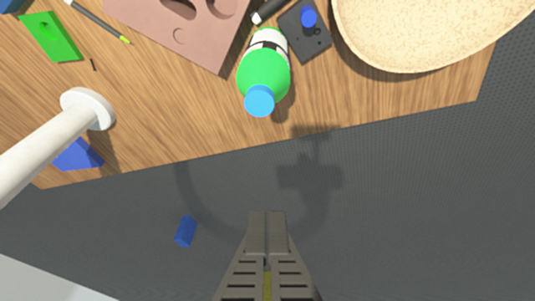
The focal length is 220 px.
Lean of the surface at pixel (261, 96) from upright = 90 degrees
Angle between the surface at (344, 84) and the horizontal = 0 degrees
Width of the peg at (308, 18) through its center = 2 centimeters
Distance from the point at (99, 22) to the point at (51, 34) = 10 centimeters
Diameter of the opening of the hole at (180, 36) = 2 centimeters
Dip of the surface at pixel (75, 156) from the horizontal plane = 0 degrees
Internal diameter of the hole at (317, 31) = 1 centimeter
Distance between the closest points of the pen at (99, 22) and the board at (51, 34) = 3 centimeters
